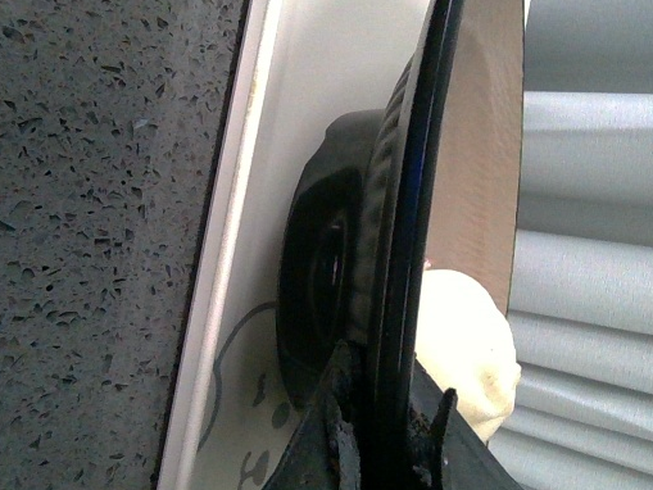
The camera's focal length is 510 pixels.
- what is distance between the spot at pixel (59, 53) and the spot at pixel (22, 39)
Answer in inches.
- 0.3 in
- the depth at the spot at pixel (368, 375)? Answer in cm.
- 7.6 cm
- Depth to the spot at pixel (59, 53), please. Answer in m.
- 0.093 m
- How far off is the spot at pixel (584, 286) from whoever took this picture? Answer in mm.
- 359 mm
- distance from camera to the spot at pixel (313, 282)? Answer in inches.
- 5.2 in
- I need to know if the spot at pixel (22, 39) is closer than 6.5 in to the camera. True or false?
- true
